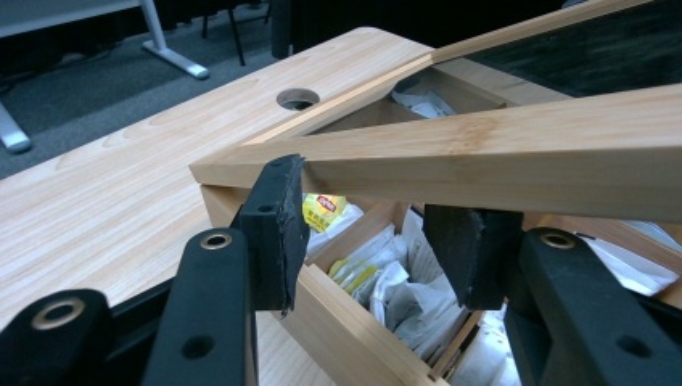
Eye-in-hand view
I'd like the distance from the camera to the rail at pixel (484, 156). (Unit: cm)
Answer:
I'd estimate 7.2 centimetres.
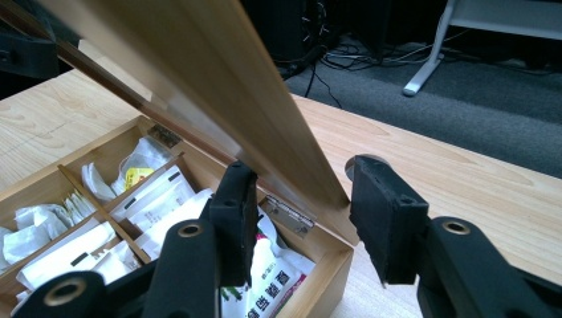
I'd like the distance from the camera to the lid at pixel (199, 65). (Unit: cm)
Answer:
I'd estimate 4.2 centimetres.
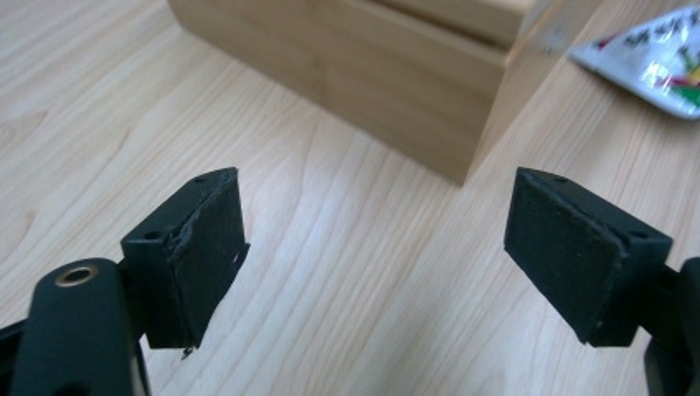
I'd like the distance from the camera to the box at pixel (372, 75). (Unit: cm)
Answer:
I'd estimate 15.8 centimetres.
